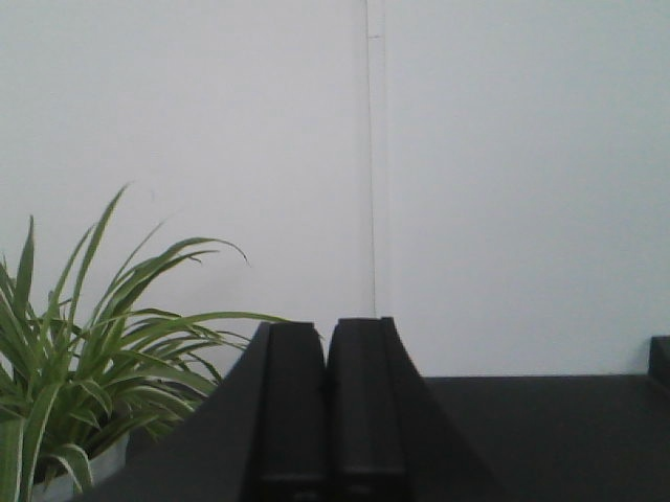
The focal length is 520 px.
Q: How far is the spot at pixel (235, 371) from where the picture was taken? Use inches. Roughly is fine.
A: 4 inches.
Q: Say the depth of the spot at pixel (34, 445). Use inches. Roughly is fine.
A: 15 inches.
Q: Please determine how far apart the green long-leaved plant located at (84, 366) and the spot at pixel (481, 32) are. Use inches. Roughly is fine.
A: 27 inches.
Q: What's the range from the camera to the spot at pixel (421, 27)? Use inches. Roughly is fine.
A: 31 inches.
Q: Please tell me the depth of the green long-leaved plant located at (84, 366) as seen from the camera. Use inches. Roughly is fine.
A: 20 inches.
Q: Work out how far the spot at pixel (420, 299) is from the camera's viewpoint. Use inches. Roughly is fine.
A: 34 inches.
Q: How far into the scene is the spot at pixel (337, 462), counting from the camera? Use inches. Roughly is fine.
A: 3 inches.
